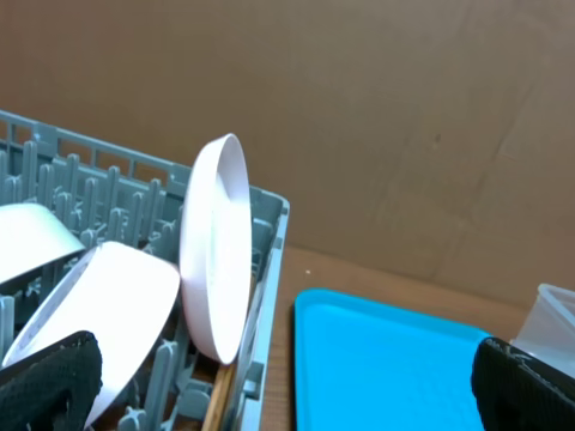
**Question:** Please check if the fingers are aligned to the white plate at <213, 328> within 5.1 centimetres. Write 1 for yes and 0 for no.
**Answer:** 0

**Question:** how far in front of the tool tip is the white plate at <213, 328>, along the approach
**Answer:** 12.3 centimetres

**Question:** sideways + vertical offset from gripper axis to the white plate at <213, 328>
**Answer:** 4.8 centimetres to the left; 10.4 centimetres down

